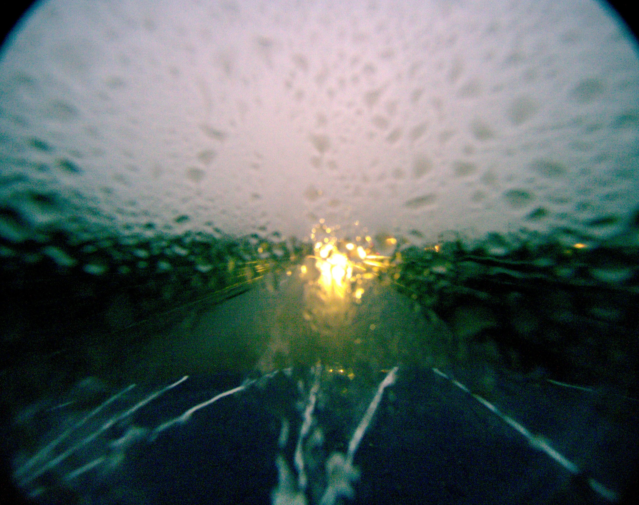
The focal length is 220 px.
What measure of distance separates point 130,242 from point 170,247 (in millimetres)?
4413

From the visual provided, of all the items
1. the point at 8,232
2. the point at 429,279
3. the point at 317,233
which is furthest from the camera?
the point at 8,232

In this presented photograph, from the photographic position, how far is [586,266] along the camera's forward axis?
12.4m

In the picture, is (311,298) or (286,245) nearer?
(311,298)

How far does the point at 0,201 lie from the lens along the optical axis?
84.3 feet

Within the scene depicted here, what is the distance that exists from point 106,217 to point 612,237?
132 metres

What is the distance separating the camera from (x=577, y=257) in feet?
44.1

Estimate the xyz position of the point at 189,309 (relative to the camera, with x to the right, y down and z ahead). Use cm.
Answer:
(-430, 178, 738)

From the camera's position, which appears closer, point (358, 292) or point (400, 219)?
point (400, 219)

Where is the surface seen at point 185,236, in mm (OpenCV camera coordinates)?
(-15594, -2117, 25875)

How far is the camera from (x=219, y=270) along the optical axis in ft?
40.3

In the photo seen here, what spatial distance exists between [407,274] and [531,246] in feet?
207

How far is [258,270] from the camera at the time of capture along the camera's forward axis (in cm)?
1879

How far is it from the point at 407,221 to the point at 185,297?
9585 mm

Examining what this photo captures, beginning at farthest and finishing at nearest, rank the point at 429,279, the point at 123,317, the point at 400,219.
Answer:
the point at 429,279
the point at 123,317
the point at 400,219

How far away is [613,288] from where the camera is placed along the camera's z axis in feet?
9.89

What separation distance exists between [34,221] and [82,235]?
13.1 m

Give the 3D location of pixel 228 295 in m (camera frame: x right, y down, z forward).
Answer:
(-4.06, 1.77, 9.90)

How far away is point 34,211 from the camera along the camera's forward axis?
24890 millimetres

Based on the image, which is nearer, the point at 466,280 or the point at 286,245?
the point at 466,280

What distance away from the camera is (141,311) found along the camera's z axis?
7.00 meters

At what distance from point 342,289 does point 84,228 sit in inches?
893

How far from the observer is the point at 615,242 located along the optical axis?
221 feet
